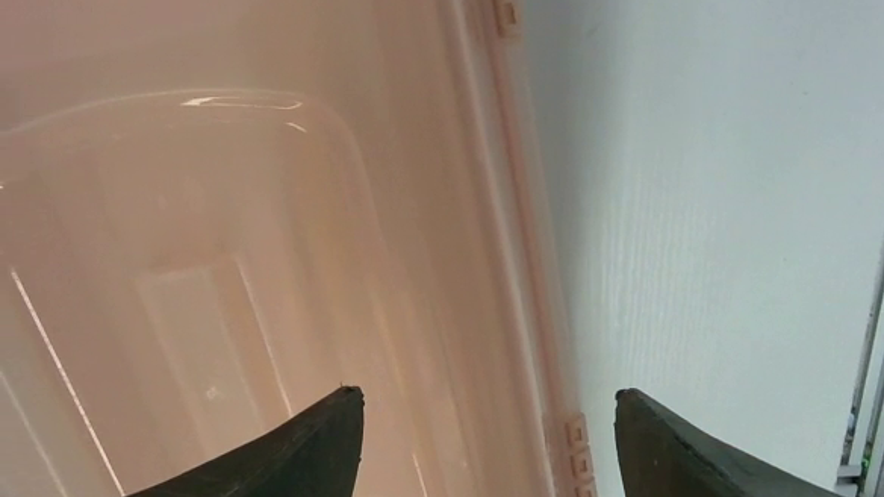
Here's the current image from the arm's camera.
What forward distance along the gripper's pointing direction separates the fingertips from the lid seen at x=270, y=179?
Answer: 0.139 metres
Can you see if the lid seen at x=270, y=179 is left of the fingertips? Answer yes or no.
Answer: Yes
